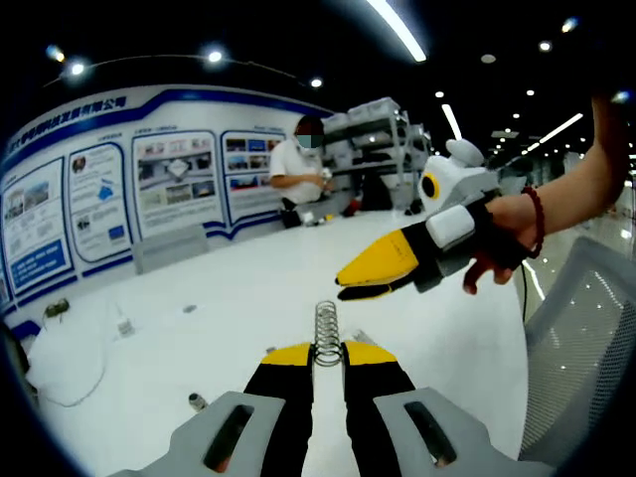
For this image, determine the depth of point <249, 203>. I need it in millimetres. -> The camera is separated from point <249, 203> by 2365 millimetres.
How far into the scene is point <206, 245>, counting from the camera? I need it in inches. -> The range from the camera to point <206, 245> is 39.1 inches.
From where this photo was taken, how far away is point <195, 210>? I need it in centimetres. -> The estimated depth of point <195, 210> from the camera is 186.7 centimetres.
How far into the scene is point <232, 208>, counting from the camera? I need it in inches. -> Relative to the camera, point <232, 208> sits at a depth of 86.3 inches.
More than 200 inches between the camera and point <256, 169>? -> no
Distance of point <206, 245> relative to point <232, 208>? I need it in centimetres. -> In the real scene, point <232, 208> and point <206, 245> are separated by 132.8 centimetres, point to point.
